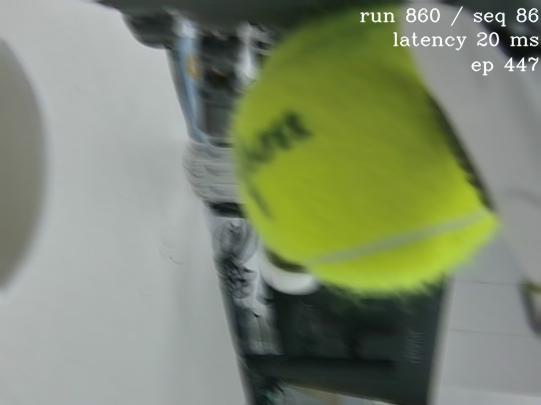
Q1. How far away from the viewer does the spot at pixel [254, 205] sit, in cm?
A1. ~12.3 cm

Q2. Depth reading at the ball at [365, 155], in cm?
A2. ~11.0 cm

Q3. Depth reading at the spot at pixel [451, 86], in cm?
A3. ~8.7 cm

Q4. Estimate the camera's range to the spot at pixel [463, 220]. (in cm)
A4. ~11.4 cm

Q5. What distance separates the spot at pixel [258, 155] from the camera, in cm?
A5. ~11.8 cm

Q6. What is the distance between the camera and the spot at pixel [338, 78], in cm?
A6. ~10.9 cm

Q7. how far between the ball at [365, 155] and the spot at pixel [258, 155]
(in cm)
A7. ~2.1 cm

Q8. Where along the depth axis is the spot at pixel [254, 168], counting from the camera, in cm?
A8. ~12.0 cm

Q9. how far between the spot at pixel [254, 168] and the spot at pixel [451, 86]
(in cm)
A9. ~4.4 cm

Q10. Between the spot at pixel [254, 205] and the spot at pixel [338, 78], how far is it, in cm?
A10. ~3.1 cm

